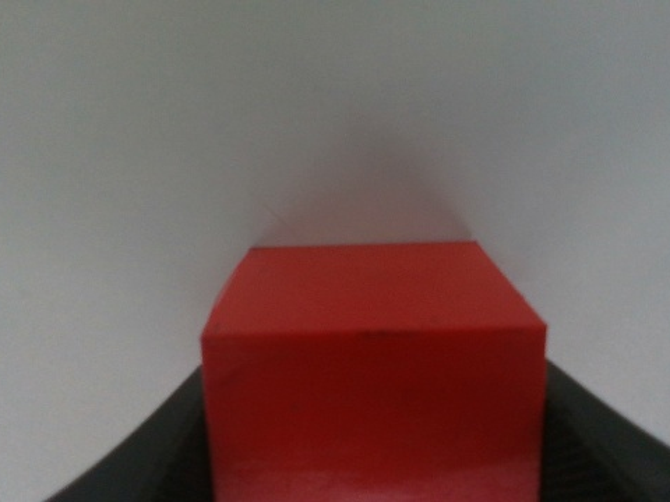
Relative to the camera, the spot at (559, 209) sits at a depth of 13.3 cm.
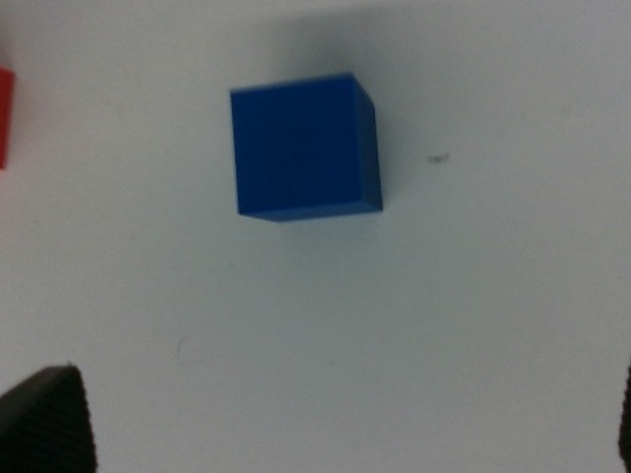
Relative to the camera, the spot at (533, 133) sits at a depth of 28.7 cm.
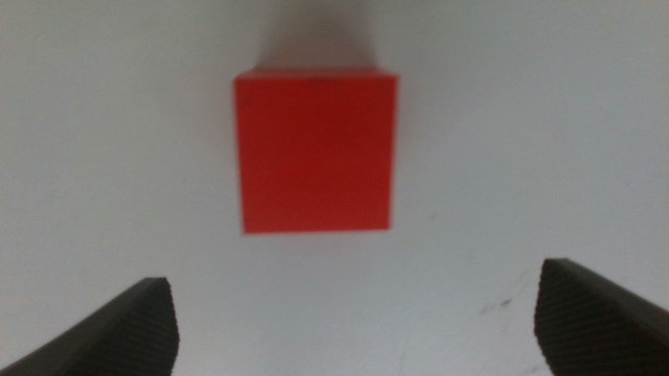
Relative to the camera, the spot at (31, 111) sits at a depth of 19.0 cm.
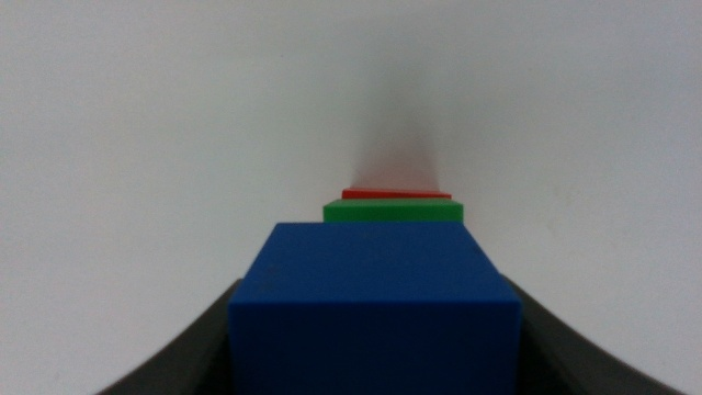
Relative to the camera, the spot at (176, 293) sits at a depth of 27.6 cm.
